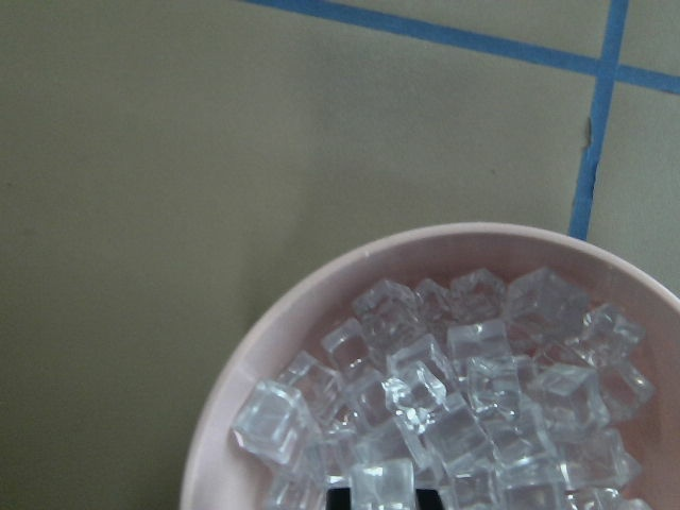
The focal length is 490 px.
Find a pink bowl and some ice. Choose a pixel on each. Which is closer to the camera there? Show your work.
Pink bowl: at (223, 477), depth ≈ 18.6 cm
Ice: at (393, 475), depth ≈ 16.5 cm
Depths: 16.5 < 18.6
Closer: ice
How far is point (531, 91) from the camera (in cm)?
27.0
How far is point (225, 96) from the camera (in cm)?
26.9
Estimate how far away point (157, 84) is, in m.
0.270
